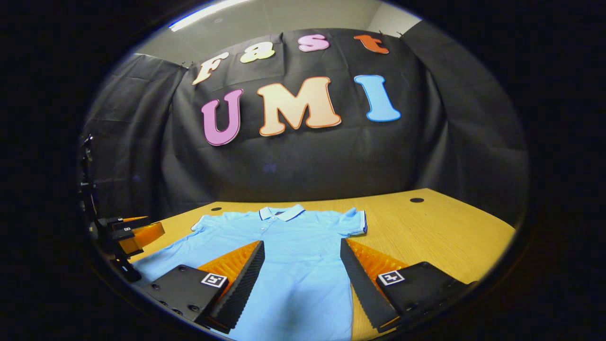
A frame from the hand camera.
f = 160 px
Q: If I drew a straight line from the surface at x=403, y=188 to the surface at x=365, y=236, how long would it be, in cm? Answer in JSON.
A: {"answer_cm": 48.8}
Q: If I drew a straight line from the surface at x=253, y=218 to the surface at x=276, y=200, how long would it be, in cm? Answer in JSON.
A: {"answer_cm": 21.7}
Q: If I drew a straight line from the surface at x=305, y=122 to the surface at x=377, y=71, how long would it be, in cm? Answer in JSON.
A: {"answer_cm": 54.4}
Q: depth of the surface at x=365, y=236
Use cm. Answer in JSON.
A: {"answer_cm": 29.8}
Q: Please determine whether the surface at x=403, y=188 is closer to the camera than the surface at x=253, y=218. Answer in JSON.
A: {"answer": false}
